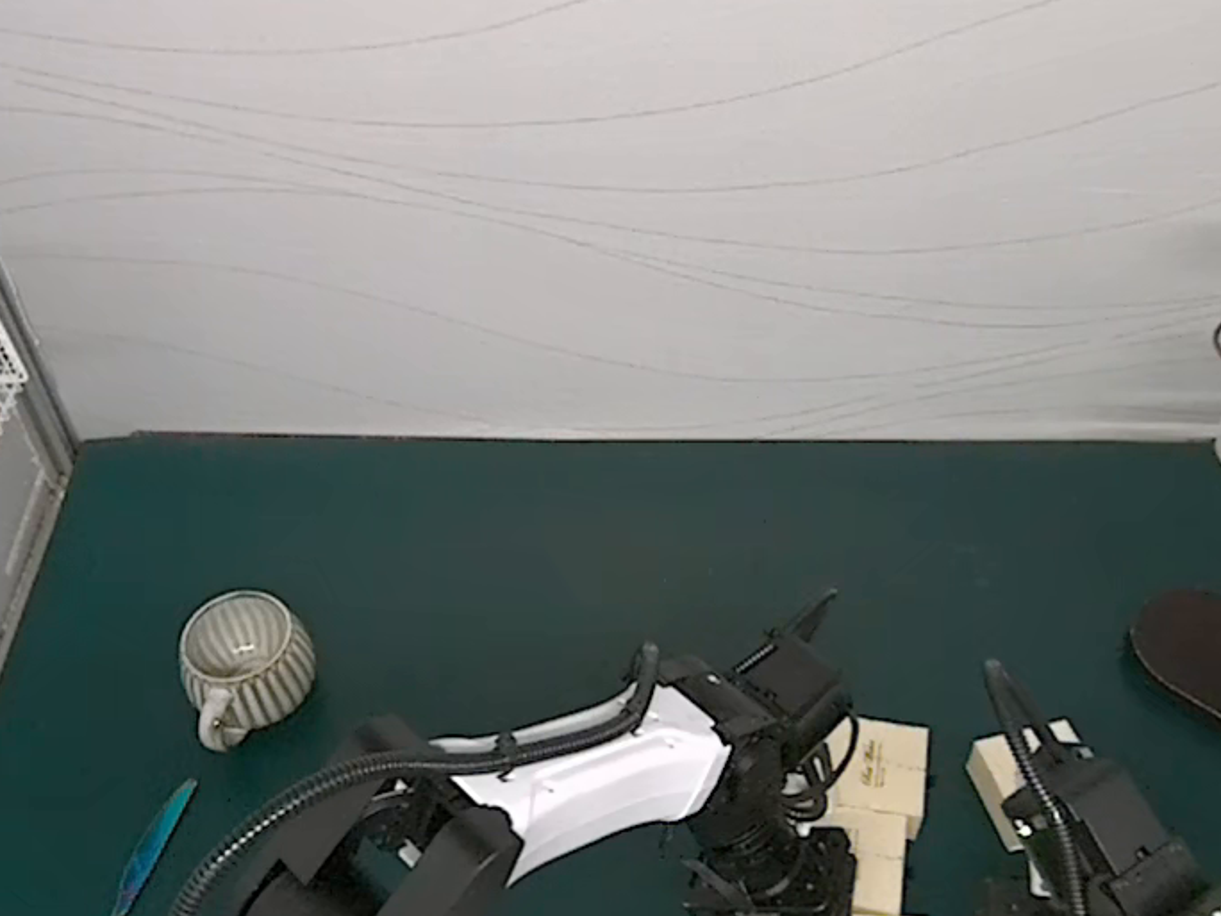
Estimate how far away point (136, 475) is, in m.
1.243
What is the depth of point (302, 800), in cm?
47.8
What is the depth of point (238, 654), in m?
1.074
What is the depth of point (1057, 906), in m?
0.681
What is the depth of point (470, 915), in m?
0.524
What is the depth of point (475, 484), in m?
1.248
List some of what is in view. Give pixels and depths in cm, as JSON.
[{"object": "grey ribbed ceramic mug", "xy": [247, 650], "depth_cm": 107.4}]
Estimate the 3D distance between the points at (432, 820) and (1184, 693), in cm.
71.0
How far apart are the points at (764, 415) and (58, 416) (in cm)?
66.1
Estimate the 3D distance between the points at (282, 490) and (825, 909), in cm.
67.7
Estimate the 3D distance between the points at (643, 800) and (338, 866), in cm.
16.0
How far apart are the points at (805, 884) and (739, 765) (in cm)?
15.2
